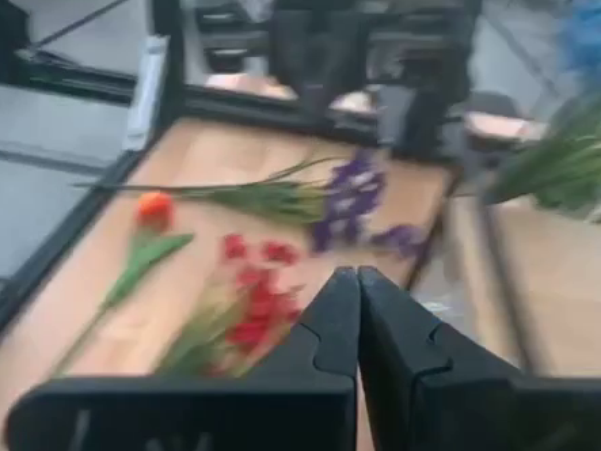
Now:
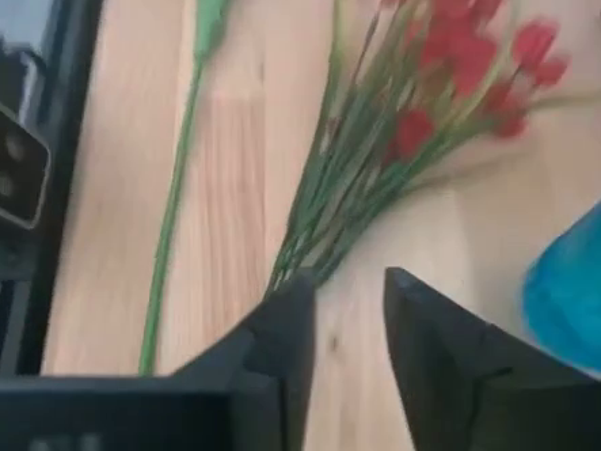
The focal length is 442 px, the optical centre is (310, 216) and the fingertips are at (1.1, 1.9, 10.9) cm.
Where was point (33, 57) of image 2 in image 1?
[4, 281]
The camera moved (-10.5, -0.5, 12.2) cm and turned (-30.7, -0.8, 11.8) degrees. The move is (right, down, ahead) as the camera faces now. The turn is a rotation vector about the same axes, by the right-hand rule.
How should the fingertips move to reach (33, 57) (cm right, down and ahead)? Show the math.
Match in image 1: (4, 281)
Lens distortion: too large to triangulate
Estimated depth ≈ 22.6 cm
Right of the camera ≈ -14.4 cm
Down from the camera ≈ -8.2 cm
From the fingertips = (right, down, depth) − fingertips = (-14.4, -8.2, 22.6) − (1.1, 1.9, 10.9) = (-15.5, -10.1, 11.7) cm
Is that point where the fingertips would close? no
